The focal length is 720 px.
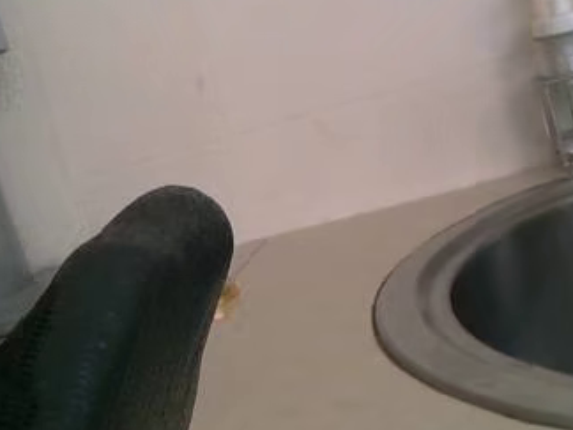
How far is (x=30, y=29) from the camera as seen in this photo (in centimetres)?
75.5

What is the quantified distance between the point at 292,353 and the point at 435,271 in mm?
123

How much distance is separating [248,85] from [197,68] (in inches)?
2.18

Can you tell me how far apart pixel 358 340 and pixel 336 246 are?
0.745 ft

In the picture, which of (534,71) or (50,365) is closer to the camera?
(50,365)

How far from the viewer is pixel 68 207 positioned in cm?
79.5

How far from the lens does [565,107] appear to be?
620mm

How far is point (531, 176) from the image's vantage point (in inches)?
25.77

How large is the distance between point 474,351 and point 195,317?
279mm

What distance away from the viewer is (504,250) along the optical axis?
532 millimetres

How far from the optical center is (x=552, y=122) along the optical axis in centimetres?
62.8

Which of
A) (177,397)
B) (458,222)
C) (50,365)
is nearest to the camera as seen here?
(50,365)

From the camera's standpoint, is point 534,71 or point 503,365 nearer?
point 503,365

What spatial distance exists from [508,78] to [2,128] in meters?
0.524

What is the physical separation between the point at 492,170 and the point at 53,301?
2.150ft

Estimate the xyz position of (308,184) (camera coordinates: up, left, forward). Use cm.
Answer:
(3.1, -2.3, 73.2)

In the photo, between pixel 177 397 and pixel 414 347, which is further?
pixel 414 347

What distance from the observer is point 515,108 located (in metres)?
0.667

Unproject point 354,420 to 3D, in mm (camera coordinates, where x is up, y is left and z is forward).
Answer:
(-87, -30, 317)

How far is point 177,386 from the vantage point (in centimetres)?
8.7

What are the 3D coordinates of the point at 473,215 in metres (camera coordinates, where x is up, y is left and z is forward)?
(0.000, -0.154, 0.589)

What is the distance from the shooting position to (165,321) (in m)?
0.080

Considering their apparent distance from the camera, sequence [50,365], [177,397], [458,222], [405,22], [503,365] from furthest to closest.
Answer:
[405,22], [458,222], [503,365], [177,397], [50,365]
